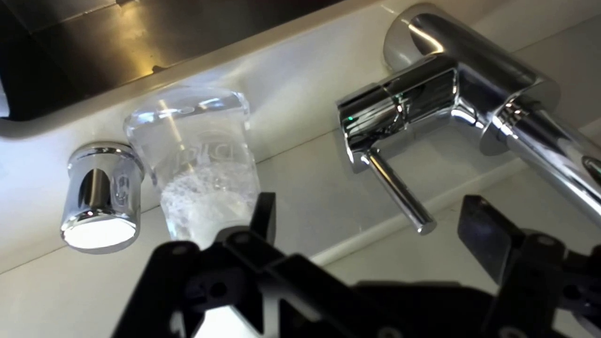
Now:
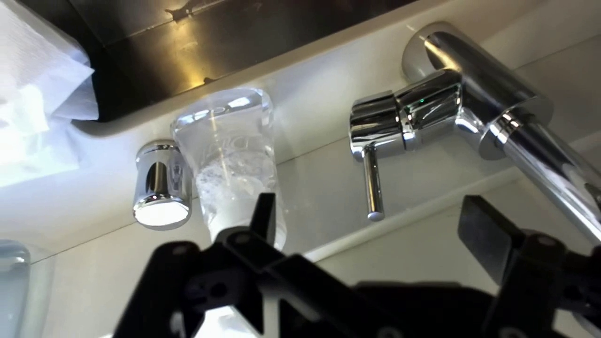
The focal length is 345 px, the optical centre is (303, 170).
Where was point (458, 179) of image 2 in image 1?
[449, 178]
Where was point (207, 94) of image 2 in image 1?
[161, 87]
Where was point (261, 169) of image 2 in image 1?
[227, 173]
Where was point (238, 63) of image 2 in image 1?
[195, 51]
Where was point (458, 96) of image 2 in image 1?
[454, 84]
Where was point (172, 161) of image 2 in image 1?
[116, 169]
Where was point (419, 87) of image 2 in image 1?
[406, 75]
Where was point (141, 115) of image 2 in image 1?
[71, 111]
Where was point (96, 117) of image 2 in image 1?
[6, 114]
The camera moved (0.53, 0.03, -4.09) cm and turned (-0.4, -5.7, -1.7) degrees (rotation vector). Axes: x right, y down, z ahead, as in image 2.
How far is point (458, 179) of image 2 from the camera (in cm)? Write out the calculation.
Match in image 1: (449, 178)
Lens distortion: small
Corrected for the turn = (449, 178) rotated by (0.4, 5.7, 1.7) degrees = (491, 181)
Disparity in x = 491 - 458 = 33 px
Pixels from centre = 491 - 303 = 188 px
Depth = (focal length × move right - pixels from centre × move ahead) / disparity = (345 × 0.53 - 188 × (-4.09)) / 33 = (182.85 - (-768.92)) / 33 = 951.77 / 33 = 28.8 cm
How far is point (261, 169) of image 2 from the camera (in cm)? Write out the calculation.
Match in image 1: (227, 173)
Lens distortion: small
Corrected for the turn = (227, 173) rotated by (0.4, 5.7, 1.7) degrees = (262, 169)
Disparity in x = 262 - 261 = 1 px, too small to triangulate
Depth ≈ 23.1 cm
